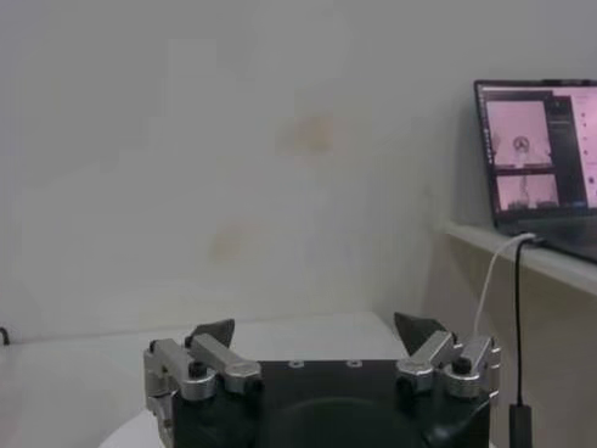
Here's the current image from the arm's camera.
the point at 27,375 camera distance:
547 millimeters
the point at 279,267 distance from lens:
710 millimeters
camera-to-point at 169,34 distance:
618 millimeters
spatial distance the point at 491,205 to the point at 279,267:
374 millimeters
